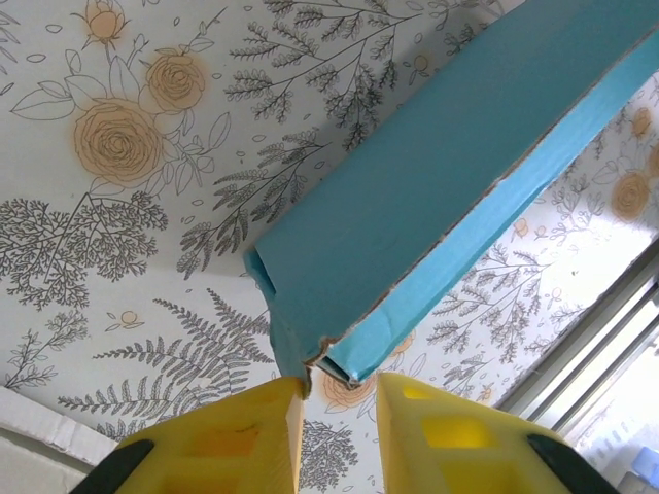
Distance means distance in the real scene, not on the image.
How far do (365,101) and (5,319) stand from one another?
0.722ft

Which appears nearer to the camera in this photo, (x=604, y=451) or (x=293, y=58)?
(x=293, y=58)

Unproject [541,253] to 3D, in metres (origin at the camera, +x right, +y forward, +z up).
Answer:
(0.155, 0.297, -0.005)

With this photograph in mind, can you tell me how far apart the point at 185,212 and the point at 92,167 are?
4.8 centimetres

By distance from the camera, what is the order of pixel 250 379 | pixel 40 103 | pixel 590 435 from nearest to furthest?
pixel 40 103 → pixel 250 379 → pixel 590 435

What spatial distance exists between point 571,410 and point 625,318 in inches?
3.61

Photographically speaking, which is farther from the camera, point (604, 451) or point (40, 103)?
point (604, 451)

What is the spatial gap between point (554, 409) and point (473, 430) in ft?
1.078

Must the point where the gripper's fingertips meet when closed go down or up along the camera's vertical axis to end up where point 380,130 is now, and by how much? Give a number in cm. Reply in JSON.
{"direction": "up", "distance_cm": 9.8}

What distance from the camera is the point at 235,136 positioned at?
0.214 metres

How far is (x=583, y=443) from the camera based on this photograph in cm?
35.4

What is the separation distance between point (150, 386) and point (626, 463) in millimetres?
440

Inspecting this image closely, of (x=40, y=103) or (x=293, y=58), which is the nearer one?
(x=40, y=103)

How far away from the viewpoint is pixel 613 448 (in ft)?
1.229

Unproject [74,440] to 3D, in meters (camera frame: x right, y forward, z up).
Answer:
(-0.129, 0.198, -0.096)

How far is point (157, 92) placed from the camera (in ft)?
0.649

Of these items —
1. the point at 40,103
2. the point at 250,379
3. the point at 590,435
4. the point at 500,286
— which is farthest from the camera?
the point at 590,435

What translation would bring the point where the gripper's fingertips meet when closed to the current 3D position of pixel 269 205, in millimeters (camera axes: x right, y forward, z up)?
(-38, 133, 58)

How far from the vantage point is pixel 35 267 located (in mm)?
196

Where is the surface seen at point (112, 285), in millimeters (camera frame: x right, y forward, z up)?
(-116, 209, -20)

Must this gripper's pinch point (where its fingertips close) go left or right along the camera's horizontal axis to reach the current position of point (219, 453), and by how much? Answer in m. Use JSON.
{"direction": "left", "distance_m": 0.022}

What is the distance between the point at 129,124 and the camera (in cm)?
19.7

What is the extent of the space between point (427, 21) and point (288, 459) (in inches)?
9.59

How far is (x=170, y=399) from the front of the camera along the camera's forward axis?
23.1 centimetres

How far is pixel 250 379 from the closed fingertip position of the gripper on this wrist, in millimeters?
166

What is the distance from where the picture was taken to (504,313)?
0.297 m

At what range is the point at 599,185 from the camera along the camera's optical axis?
30.2cm
